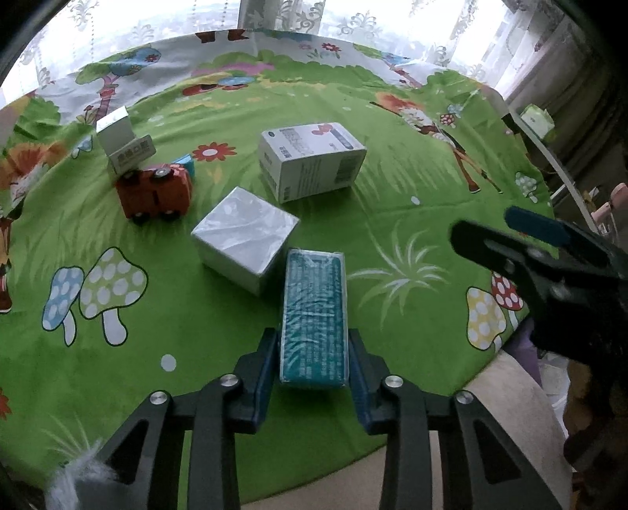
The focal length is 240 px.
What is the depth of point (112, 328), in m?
0.106
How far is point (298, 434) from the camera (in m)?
0.107
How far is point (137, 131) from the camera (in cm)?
18.5
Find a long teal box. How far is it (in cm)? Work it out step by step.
Position in the image: (314, 337)
Edge pixels: (282, 318), (346, 319)
Span in the image = √((346 - 282)² + (319 - 318)²) = 64 px
Real span ≈ 2.9 cm
Distance from the camera = focal length × real span / span in the image = 240 × 2.9 / 64 = 10.9 cm
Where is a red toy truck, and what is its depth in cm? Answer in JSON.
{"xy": [160, 190], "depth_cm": 12.7}
